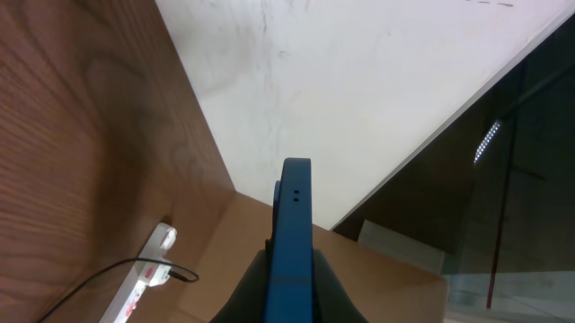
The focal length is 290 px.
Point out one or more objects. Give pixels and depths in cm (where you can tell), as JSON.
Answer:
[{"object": "thin black cable", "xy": [101, 272]}, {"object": "socket", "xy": [143, 286], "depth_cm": 55.8}, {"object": "phone", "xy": [295, 228], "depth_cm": 6.9}]

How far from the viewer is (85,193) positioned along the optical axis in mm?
352

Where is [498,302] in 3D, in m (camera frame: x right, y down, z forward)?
(1.761, 1.197, 2.442)

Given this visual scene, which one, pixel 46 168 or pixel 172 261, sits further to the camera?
pixel 172 261

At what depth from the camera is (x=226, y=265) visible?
36.53 inches

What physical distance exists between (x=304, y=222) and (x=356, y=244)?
3.126ft

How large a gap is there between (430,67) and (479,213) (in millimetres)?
2800

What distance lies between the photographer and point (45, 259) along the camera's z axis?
33.2 centimetres

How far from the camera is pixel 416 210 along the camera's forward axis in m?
1.017

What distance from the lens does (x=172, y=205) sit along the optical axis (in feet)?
1.948

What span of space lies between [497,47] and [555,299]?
2.794 metres

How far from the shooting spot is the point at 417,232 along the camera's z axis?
41.31 inches

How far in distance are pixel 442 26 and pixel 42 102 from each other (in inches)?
13.58

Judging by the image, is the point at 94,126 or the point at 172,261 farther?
the point at 172,261

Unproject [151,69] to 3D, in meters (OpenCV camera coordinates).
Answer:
(-0.178, -0.119, 0.374)

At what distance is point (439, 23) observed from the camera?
22.7cm

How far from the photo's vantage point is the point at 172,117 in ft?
1.526

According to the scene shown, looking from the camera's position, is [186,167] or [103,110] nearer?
[103,110]
